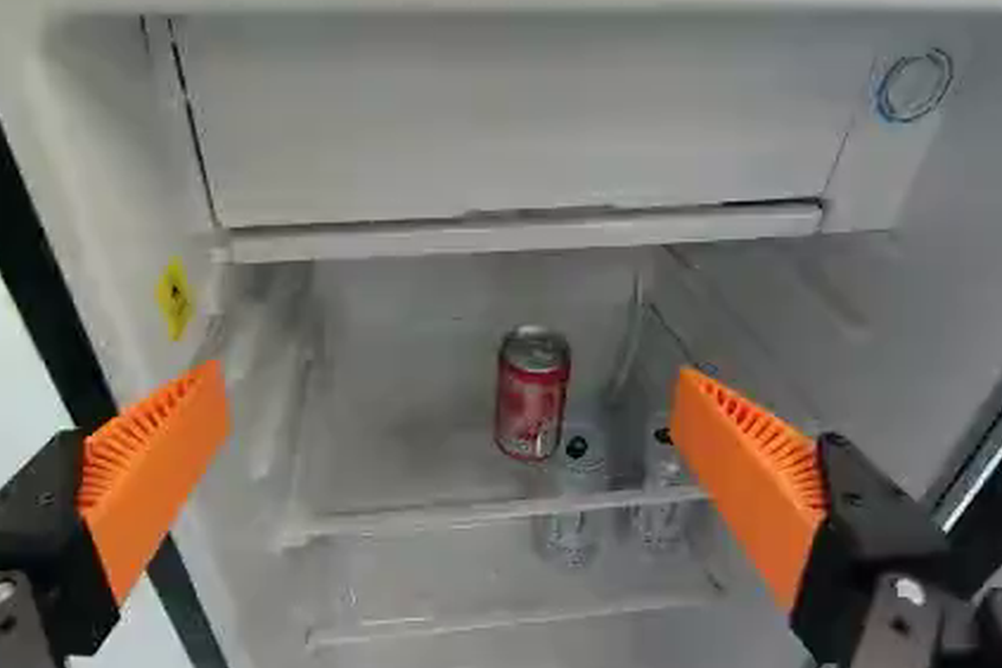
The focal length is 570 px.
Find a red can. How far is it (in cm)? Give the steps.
Location: (536, 356)
Edges: (529, 460), (536, 328)
Apparent span = √((536 − 529)² + (460 − 328)²) = 132 px
Physical span ≈ 11.1 cm
Depth = focal length × physical span / apparent span = 570 × 11.1 / 132 = 47.9 cm
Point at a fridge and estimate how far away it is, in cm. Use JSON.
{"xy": [846, 162], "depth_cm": 30.2}
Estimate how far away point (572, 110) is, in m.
0.27
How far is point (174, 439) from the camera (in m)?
0.14
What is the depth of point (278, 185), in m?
0.27
